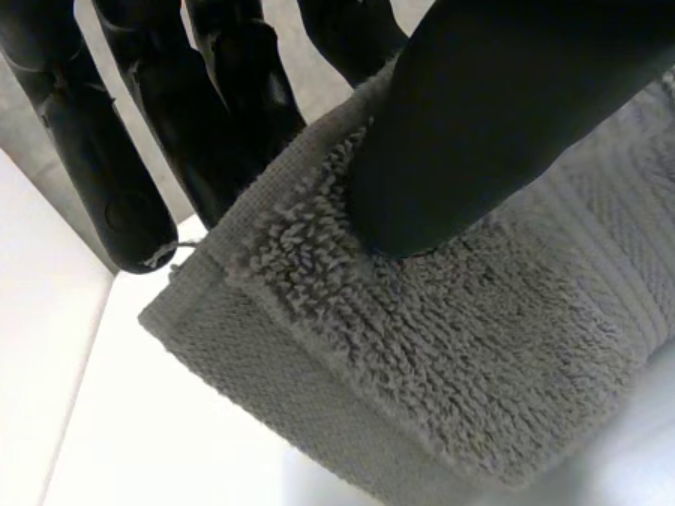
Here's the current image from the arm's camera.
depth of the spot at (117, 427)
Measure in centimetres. About 39.1 cm.
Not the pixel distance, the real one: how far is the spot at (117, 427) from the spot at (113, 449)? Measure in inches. About 0.8 in.
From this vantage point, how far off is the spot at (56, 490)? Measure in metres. About 0.373 m.
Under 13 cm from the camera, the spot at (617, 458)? Nope.
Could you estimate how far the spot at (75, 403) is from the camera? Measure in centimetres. About 46.0 cm.
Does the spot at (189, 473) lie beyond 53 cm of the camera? Nope.
